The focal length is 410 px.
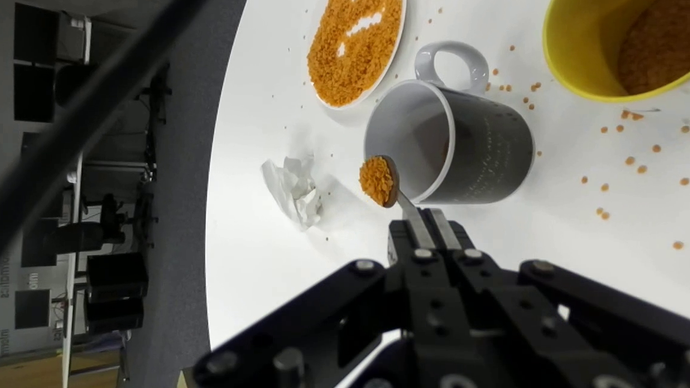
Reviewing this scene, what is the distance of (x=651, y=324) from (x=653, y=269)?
20.5 centimetres

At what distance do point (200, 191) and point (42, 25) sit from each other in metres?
2.254

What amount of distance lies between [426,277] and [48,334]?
646.0cm

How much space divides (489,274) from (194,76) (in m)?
3.745

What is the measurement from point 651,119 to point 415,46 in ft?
0.744

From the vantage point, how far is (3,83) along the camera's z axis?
3.788m

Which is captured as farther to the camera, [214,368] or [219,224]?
[219,224]

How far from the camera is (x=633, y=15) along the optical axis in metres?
0.247

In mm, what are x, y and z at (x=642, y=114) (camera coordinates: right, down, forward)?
(189, -51, 262)

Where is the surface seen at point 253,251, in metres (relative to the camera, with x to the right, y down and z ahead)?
(-0.162, 0.102, 0.724)

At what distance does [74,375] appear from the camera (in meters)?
5.336

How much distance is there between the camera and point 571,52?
8.90 inches

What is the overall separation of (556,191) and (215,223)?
0.722 meters

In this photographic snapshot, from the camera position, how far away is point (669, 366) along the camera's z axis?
9.0 centimetres

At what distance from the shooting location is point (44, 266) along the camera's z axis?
474.5cm

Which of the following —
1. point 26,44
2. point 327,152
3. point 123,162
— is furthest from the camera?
point 123,162

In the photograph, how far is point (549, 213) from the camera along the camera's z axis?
12.15 inches

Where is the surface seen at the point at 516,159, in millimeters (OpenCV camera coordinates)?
(125, -25, 300)

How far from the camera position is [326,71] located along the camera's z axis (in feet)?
1.711

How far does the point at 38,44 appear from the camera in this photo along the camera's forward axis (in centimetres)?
376.0

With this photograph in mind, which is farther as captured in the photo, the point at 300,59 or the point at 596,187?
the point at 300,59

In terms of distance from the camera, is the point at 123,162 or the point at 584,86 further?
the point at 123,162

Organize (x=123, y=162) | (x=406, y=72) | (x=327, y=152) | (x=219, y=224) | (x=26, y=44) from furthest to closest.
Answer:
1. (x=123, y=162)
2. (x=26, y=44)
3. (x=219, y=224)
4. (x=327, y=152)
5. (x=406, y=72)
